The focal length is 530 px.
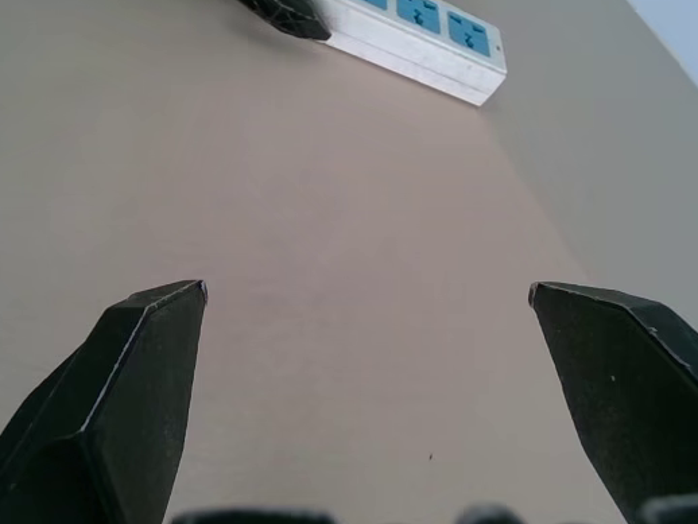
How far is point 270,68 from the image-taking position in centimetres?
32.8

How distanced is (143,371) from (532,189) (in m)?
0.368

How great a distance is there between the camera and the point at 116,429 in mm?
63

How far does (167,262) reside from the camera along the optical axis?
23.5 centimetres

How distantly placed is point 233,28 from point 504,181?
21.3 centimetres

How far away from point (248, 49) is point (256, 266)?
0.504 ft

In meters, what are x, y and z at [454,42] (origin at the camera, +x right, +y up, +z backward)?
(0.071, 0.148, -0.355)

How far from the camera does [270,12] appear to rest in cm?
30.4

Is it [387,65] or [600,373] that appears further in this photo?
[387,65]

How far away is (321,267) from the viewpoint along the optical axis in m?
0.276

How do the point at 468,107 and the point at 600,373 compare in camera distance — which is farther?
the point at 468,107

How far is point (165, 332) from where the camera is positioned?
8.0 cm

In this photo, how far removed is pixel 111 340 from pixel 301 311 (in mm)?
189

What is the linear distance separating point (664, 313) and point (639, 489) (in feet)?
0.080

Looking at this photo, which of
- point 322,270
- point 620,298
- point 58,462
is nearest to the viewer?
point 58,462

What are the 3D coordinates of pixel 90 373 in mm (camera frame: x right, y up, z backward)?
(-32, -14, -64)

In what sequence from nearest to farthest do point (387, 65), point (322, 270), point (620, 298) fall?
point (620, 298) < point (322, 270) < point (387, 65)

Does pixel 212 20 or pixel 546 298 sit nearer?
pixel 546 298

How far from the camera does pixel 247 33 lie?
333 millimetres

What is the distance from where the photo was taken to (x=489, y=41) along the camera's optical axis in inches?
14.90

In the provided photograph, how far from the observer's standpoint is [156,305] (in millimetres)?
80

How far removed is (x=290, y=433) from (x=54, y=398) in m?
0.175

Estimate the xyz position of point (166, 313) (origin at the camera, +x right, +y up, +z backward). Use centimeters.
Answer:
(-2.8, -0.8, -8.1)
